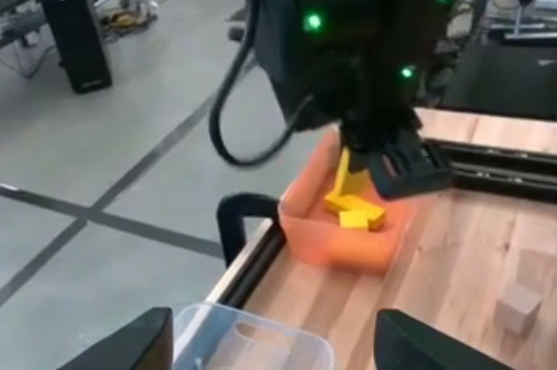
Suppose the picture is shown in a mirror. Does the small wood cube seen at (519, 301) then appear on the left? yes
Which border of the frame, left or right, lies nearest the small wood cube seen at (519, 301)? right
